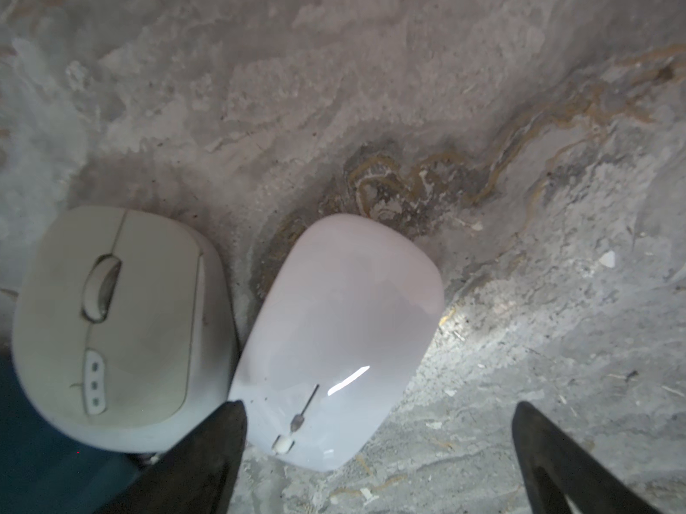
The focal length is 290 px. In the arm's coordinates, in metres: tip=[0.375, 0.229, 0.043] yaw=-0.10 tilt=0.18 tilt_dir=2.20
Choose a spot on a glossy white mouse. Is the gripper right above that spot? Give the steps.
Glossy white mouse: at (344, 337)
Where the gripper would land: (383, 402)
Error right in the image ≈ -0.013 m
Error up in the image ≈ 0.025 m
Image right, in the arm's axes = (cos(yaw), sin(yaw)) = (cos(-0.10), sin(-0.10)) = (0.995, -0.100)
Image up, in the arm's axes = (-sin(yaw), cos(yaw)) = (0.100, 0.995)
Move = error right × image right + error up × image up = -0.013 × (0.995, -0.100) + 0.025 × (0.100, 0.995) = (-0.010, 0.026) m
Goal = tip + move = (0.375, 0.229) + (-0.010, 0.026) = (0.365, 0.255) m
Length of the move = √((-0.010)² + 0.026²) = 0.028 m
Lined up (within 0.02 m)? 0.028 ≥ 0.02, so no
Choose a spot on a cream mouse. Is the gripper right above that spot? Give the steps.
Cream mouse: at (123, 319)
Where the gripper would land: (383, 402)
Error right in the image ≈ -0.081 m
Error up in the image ≈ 0.031 m
Image right, in the arm's axes = (cos(yaw), sin(yaw)) = (cos(-0.10), sin(-0.10)) = (0.995, -0.100)
Image up, in the arm's axes = (-sin(yaw), cos(yaw)) = (0.100, 0.995)
Move = error right × image right + error up × image up = -0.081 × (0.995, -0.100) + 0.031 × (0.100, 0.995) = (-0.077, 0.039) m
Goal = tip + move = (0.375, 0.229) + (-0.077, 0.039) = (0.298, 0.268) m
Length of the move = √((-0.077)² + 0.039²) = 0.086 m
Lined up (within 0.02 m)? 0.086 ≥ 0.02, so no
